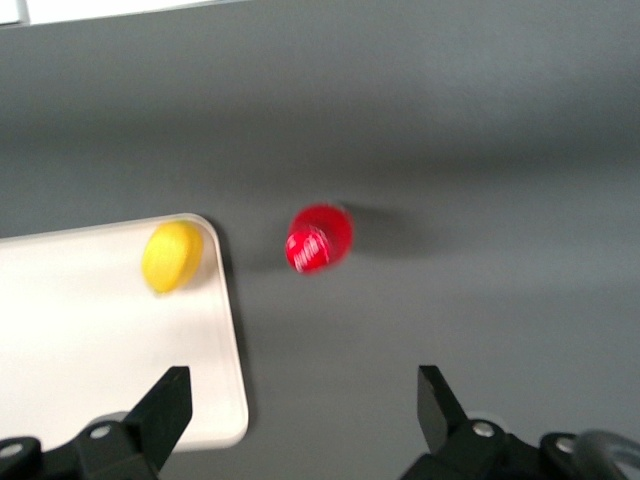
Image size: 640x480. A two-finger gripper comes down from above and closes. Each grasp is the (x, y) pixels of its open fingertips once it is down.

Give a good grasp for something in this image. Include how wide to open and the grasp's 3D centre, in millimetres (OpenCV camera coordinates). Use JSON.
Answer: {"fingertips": [[136, 253], [217, 263]], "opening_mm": 86, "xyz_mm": [-152, 18, 394]}

